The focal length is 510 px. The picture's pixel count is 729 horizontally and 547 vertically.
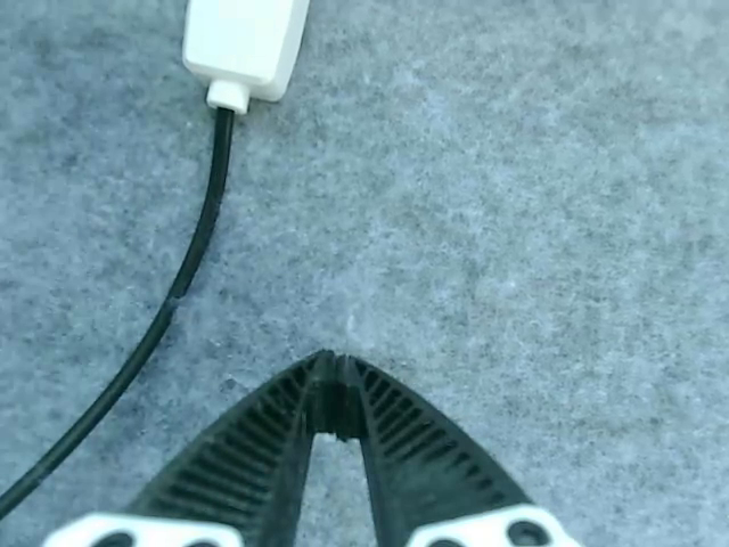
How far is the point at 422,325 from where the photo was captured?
0.496ft

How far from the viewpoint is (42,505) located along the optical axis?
142 mm

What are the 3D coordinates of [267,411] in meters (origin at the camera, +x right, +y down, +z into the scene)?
(-0.022, 0.028, 0.105)

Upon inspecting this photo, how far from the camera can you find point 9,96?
160 millimetres

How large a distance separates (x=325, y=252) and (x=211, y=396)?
53 mm

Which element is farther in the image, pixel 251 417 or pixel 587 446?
pixel 587 446

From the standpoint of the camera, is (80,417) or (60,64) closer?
(80,417)

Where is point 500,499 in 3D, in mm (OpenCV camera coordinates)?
(20, 36, 82)

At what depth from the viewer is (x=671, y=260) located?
15.6 cm

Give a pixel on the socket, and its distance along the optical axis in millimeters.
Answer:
(246, 40), 145 millimeters

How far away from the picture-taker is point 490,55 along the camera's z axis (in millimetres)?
165

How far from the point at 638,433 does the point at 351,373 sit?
9.0 cm

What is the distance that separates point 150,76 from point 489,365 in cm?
13.7

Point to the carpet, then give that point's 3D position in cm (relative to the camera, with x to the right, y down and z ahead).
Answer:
(548, 171), at (5.3, -3.2, 15.9)

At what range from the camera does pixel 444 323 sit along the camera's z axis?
15.1cm

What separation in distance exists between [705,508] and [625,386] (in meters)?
0.040

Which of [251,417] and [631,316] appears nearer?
[251,417]

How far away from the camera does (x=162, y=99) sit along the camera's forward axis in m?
0.161

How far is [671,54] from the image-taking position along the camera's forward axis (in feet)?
0.545
